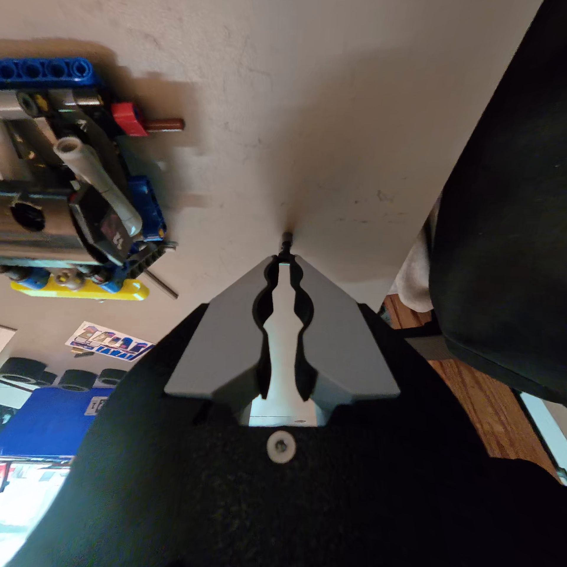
> What's the depth to pixel (51, 514), in cm?
4.4cm
> I'd like the distance from the camera to the black panel at (104, 227). (in cm)
7.6cm
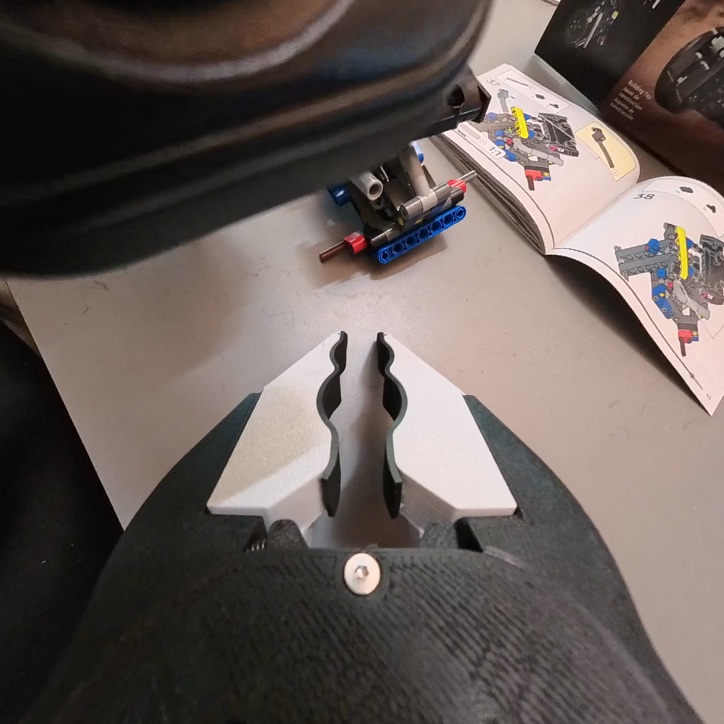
> What's the depth to the dark box at (658, 78), in cm?
19.9cm
> I'd like the distance from the camera to the open instruction booklet at (587, 203). (in cm)
19.3cm
